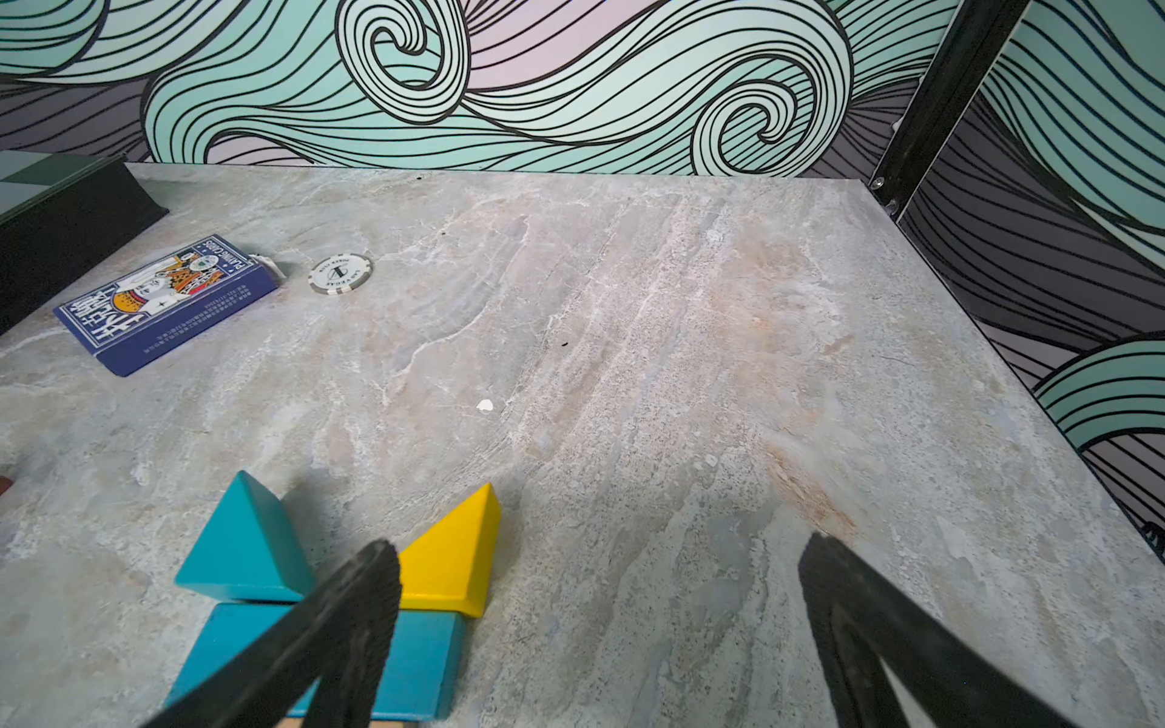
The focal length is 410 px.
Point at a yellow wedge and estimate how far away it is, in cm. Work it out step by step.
Position in the image: (457, 554)
Edge pixels: (414, 541), (493, 554)
Size in the image = √((493 - 414)² + (554 - 541)²) = 80 px
Actual size ≈ 3.1 cm
Depth = focal length · actual size / size in the image = 410 · 3.1 / 80 = 15.9 cm
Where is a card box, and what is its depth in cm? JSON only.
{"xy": [167, 302], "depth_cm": 24.4}
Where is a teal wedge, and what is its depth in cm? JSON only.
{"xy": [247, 542], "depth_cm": 15.0}
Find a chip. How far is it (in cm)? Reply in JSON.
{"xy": [340, 272], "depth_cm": 29.1}
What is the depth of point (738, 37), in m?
0.35
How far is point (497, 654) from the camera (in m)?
0.15
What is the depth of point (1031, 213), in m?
0.33
